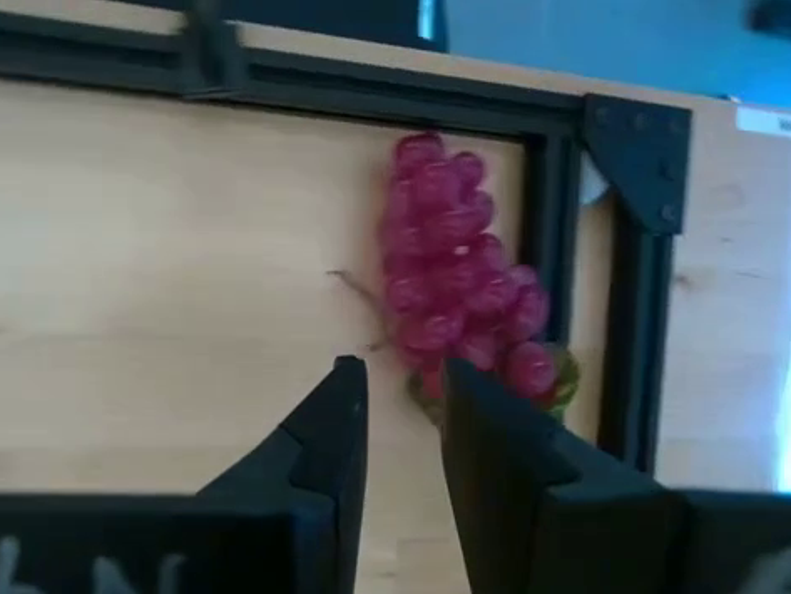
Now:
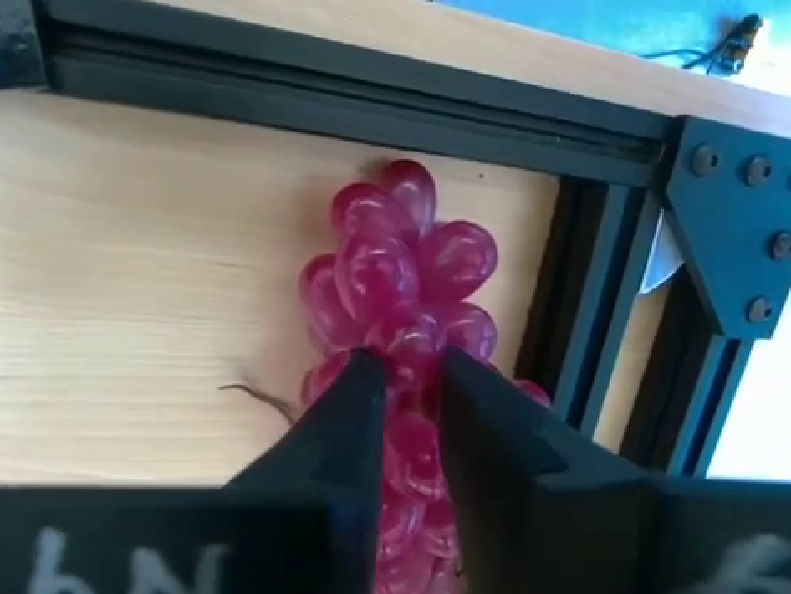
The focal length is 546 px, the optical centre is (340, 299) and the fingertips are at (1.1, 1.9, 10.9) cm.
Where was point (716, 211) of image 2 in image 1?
[619, 149]
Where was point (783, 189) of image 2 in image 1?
[660, 134]
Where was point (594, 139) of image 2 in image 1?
[535, 110]
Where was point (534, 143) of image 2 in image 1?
[500, 114]
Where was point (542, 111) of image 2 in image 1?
[503, 97]
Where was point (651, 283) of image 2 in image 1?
[588, 196]
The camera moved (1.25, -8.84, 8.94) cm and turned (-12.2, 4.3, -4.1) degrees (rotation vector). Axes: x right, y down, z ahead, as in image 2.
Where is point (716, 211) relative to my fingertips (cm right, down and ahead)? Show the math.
Same point in image 1: (619, 149)
Lens distortion: small
Corrected for the turn = (619, 149) rotated by (12.2, -4.3, 4.1) degrees = (604, 43)
Shift in y = 43 - 211 = -168 px
Pixels from centre = 43 - 299 = -256 px
Depth = (focal length × move down - pixels from centre × move ahead) / shift = (546 × (-8.84) - (-256) × 8.94) / (-168) = (-4826.64 - (-2288.64)) / (-168) = -2538 / (-168) = 15.1 cm
Right of the camera = (x - centre x) × depth / focal length = (716 - 340) × 15.1 / 546 = 10.4 cm
Down from the camera = (y - centre y) × depth / focal length = (211 - 299) × 15.1 / 546 = -2.4 cm
From the fingertips = (right, down, depth) - fingertips = (10.4, -2.4, 15.1) - (1.1, 1.9, 10.9) = (9.3, -4.3, 4.2) cm
Would the fingertips close on that exact spot? no
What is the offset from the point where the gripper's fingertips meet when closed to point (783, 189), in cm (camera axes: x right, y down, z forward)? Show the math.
Same point in image 1: (660, 134)
Lens distortion: small
Corrected for the turn = (660, 134) rotated by (12.2, -4.3, 4.1) degrees = (647, 31)
Shift in y = 31 - 189 = -158 px
Pixels from centre = 31 - 299 = -268 px
Depth = (focal length × move down - pixels from centre × move ahead) / shift = (546 × (-8.84) - (-268) × 8.94) / (-158) = (-4826.64 - (-2395.92)) / (-158) = -2430.72 / (-158) = 15.4 cm
Right of the camera ≈ 12.7 cm
Down from the camera ≈ -3.1 cm
From the fingertips = (right, down, depth) - fingertips = (12.7, -3.1, 15.4) - (1.1, 1.9, 10.9) = (11.6, -5.0, 4.5) cm
Would the fingertips close on that exact spot? no
